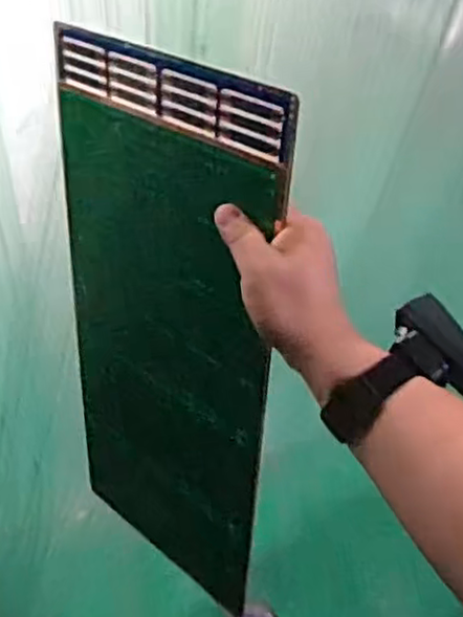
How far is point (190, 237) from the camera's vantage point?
56.3cm

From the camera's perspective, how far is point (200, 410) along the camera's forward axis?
0.649m

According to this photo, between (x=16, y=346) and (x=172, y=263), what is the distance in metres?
0.272

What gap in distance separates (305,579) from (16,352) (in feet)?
2.841

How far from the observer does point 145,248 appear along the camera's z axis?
24.10 inches

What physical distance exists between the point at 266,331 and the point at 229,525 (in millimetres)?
279

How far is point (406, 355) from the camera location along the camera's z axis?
1.519ft

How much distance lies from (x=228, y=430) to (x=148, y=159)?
242 mm

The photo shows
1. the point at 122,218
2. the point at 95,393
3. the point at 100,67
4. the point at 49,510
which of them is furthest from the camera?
the point at 49,510

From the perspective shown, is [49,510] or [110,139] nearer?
[110,139]

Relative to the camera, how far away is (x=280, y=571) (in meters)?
1.413

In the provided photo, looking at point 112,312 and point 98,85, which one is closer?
point 98,85

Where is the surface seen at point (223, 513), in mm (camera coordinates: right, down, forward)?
(-8, 195, 689)

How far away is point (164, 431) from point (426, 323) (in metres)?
0.323

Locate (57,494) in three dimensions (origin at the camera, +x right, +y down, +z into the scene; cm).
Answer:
(-22.7, 24.2, 92.4)

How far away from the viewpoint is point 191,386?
2.113 ft

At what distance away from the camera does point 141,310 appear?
64.8 cm

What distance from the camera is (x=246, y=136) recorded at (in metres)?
0.474

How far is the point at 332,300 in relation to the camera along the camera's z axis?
19.27 inches

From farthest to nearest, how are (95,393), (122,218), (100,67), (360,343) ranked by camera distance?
(95,393) > (122,218) > (100,67) > (360,343)

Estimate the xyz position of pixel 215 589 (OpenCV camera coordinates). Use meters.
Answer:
(-0.018, 0.292, 0.756)
